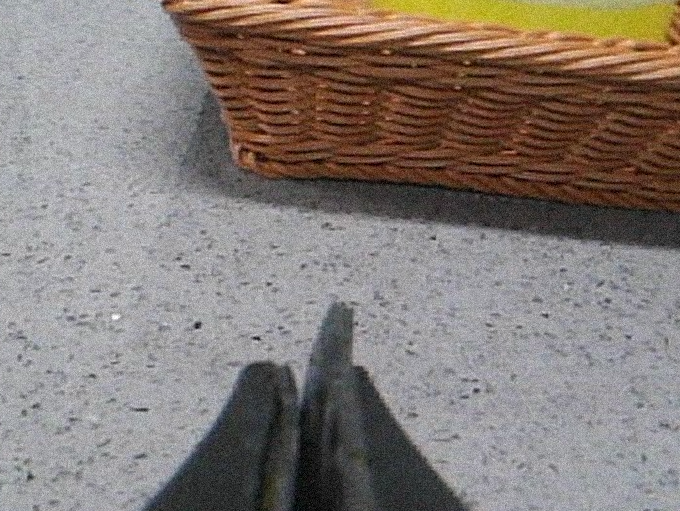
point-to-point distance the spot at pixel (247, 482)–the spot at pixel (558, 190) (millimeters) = 248
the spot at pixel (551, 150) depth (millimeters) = 297
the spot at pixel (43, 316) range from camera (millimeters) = 238
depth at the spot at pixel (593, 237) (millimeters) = 307
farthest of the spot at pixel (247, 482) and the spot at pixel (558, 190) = spot at pixel (558, 190)
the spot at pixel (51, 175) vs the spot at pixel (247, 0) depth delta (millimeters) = 45
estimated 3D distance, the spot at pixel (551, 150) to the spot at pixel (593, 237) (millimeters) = 33
